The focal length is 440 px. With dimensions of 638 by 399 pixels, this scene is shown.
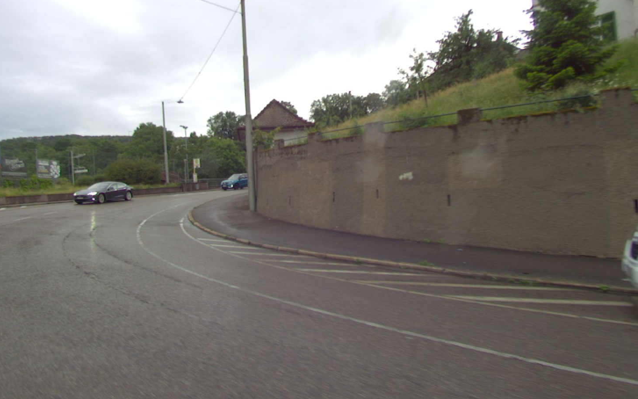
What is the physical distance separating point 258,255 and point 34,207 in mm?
25924

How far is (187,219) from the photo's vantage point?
2346 cm

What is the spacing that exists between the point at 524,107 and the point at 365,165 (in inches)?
187

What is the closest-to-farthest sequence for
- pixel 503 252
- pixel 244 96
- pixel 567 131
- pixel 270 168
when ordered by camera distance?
pixel 567 131, pixel 503 252, pixel 270 168, pixel 244 96

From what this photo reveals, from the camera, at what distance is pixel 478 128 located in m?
11.1

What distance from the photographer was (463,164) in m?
11.3

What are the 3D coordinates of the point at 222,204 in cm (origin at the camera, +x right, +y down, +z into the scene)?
(-696, 38, 3114)

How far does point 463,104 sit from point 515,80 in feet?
8.42

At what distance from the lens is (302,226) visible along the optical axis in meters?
16.1

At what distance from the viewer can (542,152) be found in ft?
33.6

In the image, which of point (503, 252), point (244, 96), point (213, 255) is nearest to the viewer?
point (503, 252)

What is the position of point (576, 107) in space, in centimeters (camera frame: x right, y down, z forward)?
(571, -199, 1011)

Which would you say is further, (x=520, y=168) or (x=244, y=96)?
(x=244, y=96)

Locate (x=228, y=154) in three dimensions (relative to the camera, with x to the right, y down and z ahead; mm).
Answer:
(-16436, -7945, 77550)

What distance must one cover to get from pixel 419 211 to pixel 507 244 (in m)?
2.39

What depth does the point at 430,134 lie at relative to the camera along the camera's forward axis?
12.0 meters

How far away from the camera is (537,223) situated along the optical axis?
33.6 feet

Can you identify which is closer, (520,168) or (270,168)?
(520,168)

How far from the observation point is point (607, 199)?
9.51m

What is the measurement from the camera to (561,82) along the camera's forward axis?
1338cm

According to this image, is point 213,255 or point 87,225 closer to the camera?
point 213,255

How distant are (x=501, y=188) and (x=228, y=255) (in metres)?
7.05

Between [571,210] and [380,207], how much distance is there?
190 inches
